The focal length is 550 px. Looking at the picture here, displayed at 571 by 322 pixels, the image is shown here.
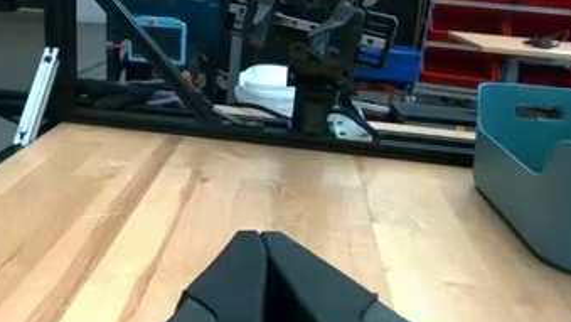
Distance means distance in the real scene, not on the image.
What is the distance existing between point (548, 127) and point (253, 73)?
5.686 feet

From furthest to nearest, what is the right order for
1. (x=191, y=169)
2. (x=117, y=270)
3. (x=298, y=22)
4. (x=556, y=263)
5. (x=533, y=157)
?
(x=533, y=157) > (x=191, y=169) > (x=298, y=22) > (x=556, y=263) > (x=117, y=270)

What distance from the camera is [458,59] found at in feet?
12.973

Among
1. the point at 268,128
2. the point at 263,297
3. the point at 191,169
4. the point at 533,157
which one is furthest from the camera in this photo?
the point at 268,128

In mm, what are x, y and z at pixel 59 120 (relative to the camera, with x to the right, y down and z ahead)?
(-321, -58, 740)

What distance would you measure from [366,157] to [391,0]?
3.682 m

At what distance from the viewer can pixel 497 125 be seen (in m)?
0.695

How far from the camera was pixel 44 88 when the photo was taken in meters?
0.694

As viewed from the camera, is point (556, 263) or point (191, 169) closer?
point (556, 263)

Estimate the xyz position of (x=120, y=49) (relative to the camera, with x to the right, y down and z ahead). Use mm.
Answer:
(-832, -560, 2660)

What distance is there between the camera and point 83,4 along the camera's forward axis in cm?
388.4

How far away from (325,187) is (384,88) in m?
3.394

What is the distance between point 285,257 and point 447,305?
0.379 m

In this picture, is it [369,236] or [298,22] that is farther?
[298,22]

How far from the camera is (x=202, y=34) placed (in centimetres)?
271.8

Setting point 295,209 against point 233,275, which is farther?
point 295,209

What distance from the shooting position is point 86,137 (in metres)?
0.703

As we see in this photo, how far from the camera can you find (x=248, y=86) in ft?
7.479

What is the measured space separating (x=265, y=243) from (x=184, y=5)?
2.684 meters

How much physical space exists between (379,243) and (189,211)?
0.183 meters

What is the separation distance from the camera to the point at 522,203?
21.76 inches

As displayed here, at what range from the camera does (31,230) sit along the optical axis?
46.1 cm

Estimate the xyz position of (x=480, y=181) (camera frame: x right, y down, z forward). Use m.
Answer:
(0.222, 0.023, 0.670)
